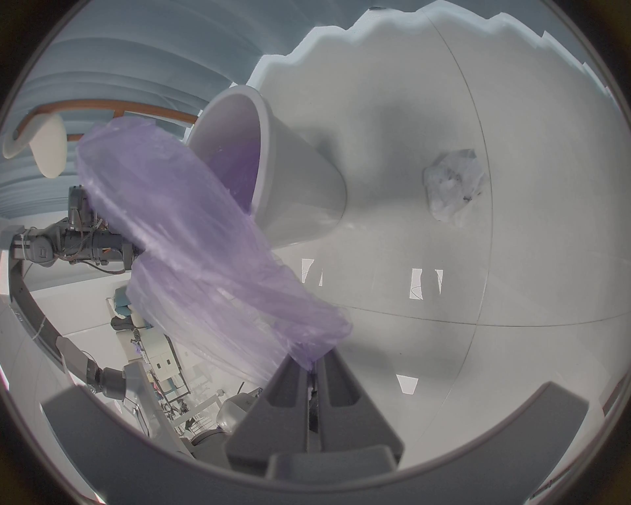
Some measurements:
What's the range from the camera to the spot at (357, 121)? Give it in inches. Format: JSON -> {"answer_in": 11.6}
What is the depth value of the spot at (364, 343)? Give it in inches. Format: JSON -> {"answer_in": 13.8}
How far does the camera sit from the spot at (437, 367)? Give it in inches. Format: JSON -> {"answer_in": 10.5}
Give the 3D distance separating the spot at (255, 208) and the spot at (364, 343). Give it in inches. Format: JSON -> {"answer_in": 14.3}
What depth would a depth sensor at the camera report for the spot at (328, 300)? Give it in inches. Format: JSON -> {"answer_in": 15.1}
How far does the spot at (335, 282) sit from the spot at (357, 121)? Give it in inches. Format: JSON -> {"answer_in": 13.9}
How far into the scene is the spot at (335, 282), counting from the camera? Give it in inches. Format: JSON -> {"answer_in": 14.6}
